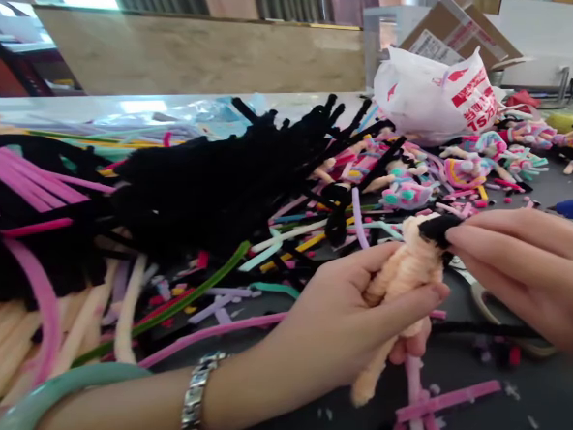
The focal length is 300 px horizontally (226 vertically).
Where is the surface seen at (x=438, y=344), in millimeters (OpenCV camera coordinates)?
(104, 125, 213)

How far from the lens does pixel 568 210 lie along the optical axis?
0.25 m

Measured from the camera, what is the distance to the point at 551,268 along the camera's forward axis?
0.09 metres

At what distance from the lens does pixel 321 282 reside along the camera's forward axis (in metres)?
0.18

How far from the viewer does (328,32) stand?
201.9cm

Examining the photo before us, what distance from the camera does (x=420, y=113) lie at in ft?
1.34

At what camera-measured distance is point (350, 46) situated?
2.08 meters

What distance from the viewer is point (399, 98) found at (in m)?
0.40

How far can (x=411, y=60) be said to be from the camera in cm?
38.7

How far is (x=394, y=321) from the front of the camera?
160 millimetres

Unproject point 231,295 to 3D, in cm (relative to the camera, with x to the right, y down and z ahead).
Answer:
(-3.6, 8.2, 29.5)
